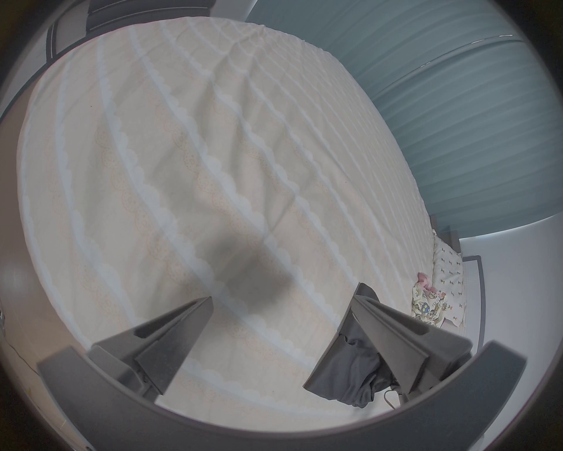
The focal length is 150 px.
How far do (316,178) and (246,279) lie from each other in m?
0.18

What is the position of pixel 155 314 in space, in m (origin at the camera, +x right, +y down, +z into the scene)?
(-0.110, 0.078, 0.097)

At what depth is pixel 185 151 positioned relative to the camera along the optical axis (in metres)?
0.14

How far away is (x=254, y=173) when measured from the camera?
18.0 centimetres

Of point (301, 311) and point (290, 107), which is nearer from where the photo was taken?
point (301, 311)

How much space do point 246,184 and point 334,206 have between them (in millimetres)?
155

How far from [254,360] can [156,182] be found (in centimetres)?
21.2

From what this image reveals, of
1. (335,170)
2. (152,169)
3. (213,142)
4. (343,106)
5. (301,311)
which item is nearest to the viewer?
(152,169)

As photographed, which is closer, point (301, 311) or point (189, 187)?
point (189, 187)

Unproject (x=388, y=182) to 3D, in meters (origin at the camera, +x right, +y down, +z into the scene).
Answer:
(0.370, -0.149, 0.448)

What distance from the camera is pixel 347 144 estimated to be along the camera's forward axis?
1.089ft

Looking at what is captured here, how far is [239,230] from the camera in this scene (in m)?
0.16

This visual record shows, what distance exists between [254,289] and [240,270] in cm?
2.6

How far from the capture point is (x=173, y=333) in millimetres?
49

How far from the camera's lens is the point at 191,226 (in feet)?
0.43

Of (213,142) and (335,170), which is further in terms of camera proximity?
(335,170)

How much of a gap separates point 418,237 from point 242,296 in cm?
85.3

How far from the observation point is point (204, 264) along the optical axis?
0.434 ft

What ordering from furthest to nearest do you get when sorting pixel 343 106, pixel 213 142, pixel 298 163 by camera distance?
pixel 343 106 → pixel 298 163 → pixel 213 142

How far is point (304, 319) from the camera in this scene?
0.18 metres

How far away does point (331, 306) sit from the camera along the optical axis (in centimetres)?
21.0

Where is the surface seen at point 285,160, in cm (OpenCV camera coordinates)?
(0.7, -9.4, 21.1)

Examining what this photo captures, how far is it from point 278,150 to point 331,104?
1.002 feet
